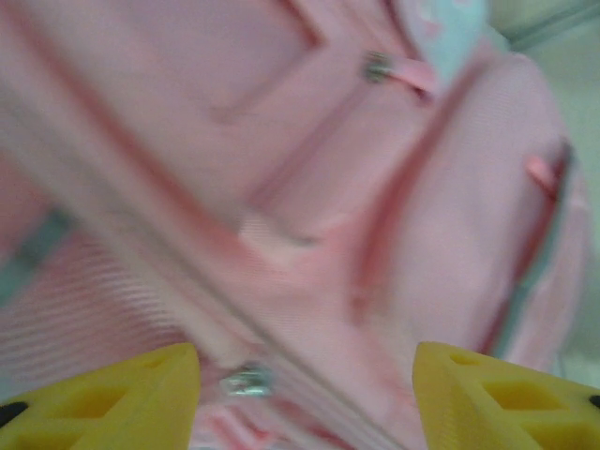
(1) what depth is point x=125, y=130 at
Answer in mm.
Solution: 106 mm
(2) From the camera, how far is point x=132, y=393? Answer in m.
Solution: 0.068 m
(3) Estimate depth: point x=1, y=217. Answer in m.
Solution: 0.102 m
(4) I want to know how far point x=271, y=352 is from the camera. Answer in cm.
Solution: 12.5 cm
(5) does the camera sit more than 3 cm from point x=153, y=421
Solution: yep
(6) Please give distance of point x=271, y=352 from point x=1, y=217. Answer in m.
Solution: 0.090 m
